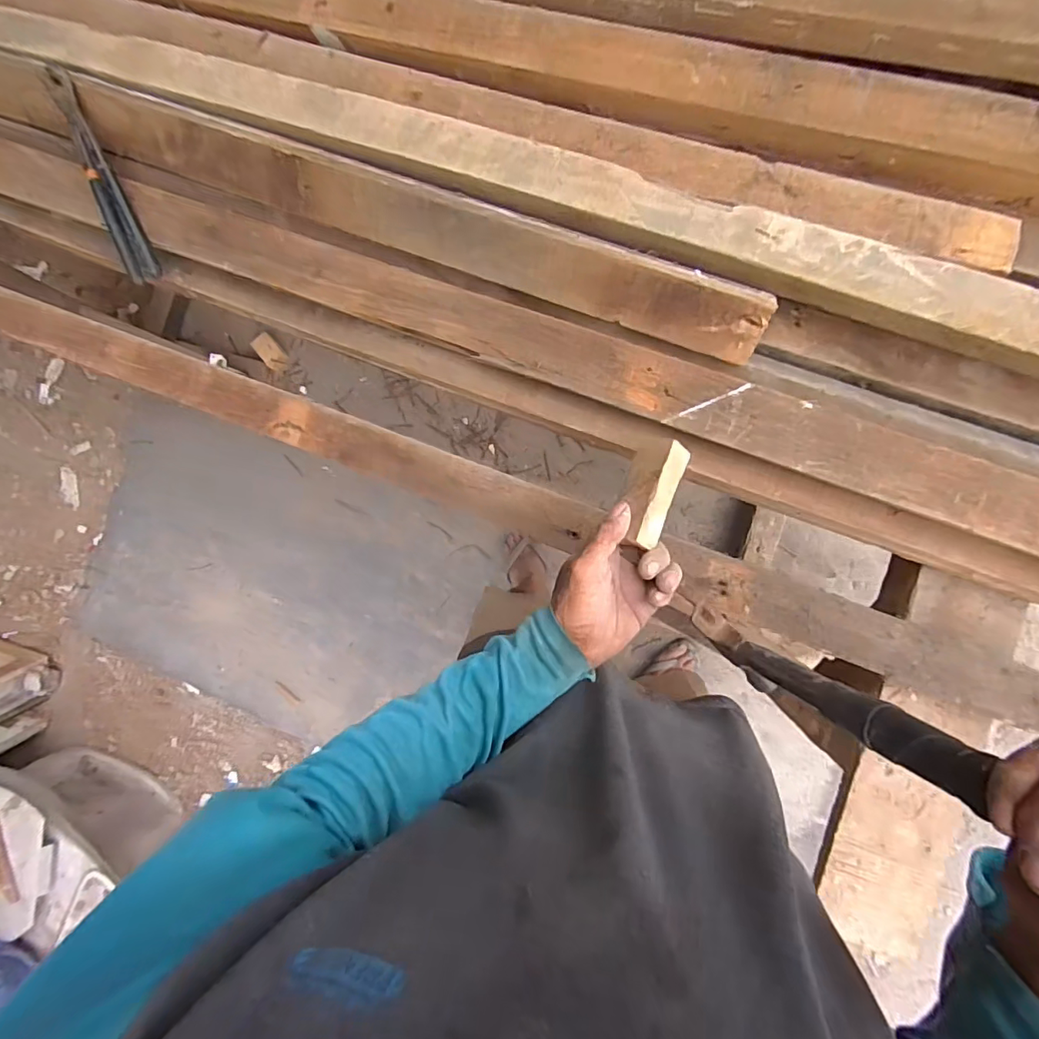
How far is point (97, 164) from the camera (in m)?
0.569
